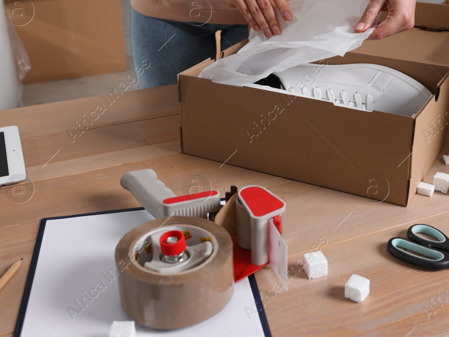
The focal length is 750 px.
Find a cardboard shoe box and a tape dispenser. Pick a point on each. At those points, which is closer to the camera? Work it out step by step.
Cardboard shoe box: at (335, 127), depth ≈ 80.7 cm
Tape dispenser: at (195, 250), depth ≈ 66.3 cm
Comparison: 66.3 < 80.7
Answer: tape dispenser
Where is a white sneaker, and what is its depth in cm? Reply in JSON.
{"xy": [354, 86], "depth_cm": 90.2}
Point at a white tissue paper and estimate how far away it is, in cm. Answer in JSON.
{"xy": [301, 36], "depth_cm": 87.0}
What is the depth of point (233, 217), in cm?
73.5
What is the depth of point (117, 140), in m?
0.945
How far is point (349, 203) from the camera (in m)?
0.815
